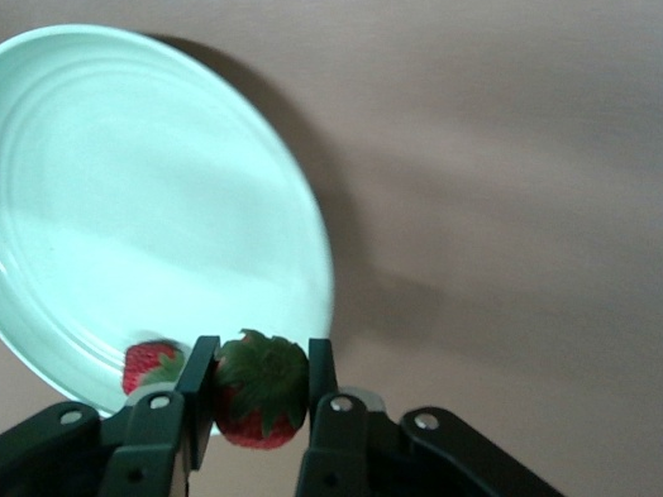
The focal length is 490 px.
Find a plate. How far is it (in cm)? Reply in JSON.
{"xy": [125, 206], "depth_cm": 23.5}
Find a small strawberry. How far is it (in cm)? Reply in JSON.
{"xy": [153, 361], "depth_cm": 24.1}
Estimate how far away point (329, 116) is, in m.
0.193
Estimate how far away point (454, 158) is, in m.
0.185
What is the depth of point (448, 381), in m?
0.220
